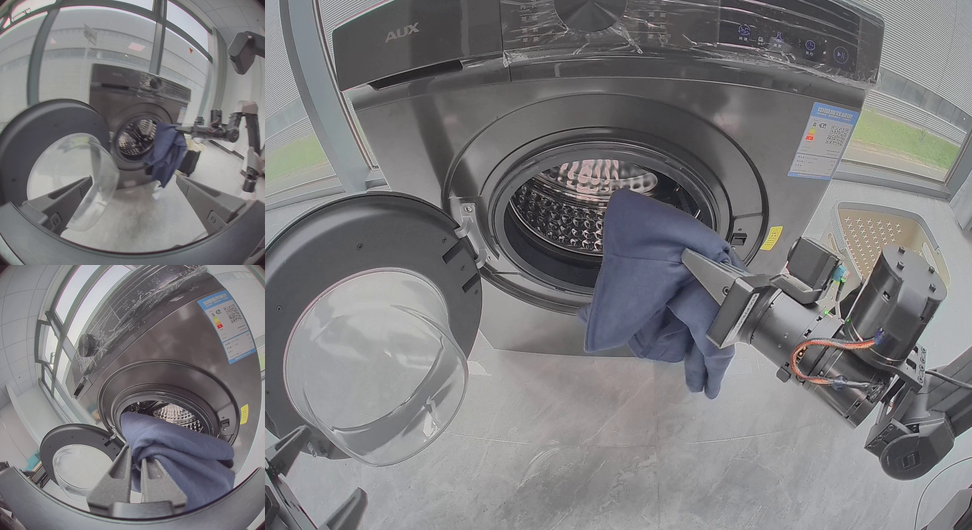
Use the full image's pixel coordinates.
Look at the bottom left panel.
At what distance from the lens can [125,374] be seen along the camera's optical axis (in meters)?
0.198

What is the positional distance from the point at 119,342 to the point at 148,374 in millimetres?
87

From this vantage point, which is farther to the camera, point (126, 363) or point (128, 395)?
point (128, 395)

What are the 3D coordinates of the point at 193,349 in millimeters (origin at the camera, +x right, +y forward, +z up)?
(95, 112, 75)

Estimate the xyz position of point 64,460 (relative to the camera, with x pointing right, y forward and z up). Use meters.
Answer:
(-0.294, 0.277, -0.268)

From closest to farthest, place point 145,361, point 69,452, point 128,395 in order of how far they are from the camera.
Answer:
point 145,361 → point 128,395 → point 69,452

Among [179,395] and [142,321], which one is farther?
[179,395]

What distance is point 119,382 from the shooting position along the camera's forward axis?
221mm

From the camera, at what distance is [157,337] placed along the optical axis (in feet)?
0.414

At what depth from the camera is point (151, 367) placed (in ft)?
0.536

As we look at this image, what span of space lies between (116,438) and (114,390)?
9.34 inches

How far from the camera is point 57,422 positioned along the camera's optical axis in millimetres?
2757

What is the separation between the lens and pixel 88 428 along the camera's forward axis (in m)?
0.326

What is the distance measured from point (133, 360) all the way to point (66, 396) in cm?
289.8

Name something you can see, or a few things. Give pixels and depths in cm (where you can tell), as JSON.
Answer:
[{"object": "drum", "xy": [172, 413], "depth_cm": 54.3}, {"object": "blue garment", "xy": [182, 451]}]

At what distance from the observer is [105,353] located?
0.179m

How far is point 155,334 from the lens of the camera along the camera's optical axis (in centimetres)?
12.5
